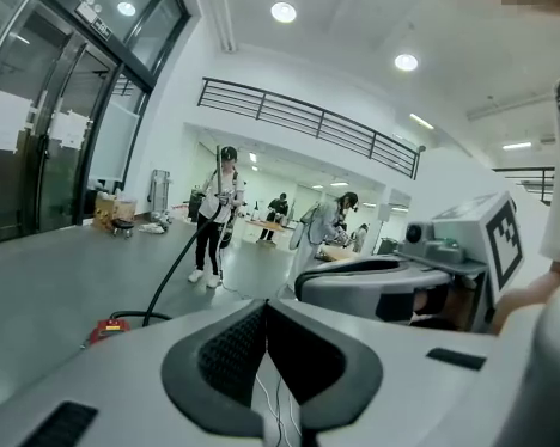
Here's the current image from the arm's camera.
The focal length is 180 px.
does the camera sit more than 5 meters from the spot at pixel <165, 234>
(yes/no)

no

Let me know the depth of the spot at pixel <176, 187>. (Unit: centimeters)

It's roughly 434.5 centimeters from the lens.

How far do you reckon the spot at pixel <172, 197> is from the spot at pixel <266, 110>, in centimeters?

approx 332.5 centimeters

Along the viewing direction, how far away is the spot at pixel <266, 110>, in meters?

The spot at pixel <266, 110> sits about 3.975 meters away.

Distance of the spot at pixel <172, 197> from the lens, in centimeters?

431.2 centimeters.

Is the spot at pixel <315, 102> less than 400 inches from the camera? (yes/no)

yes

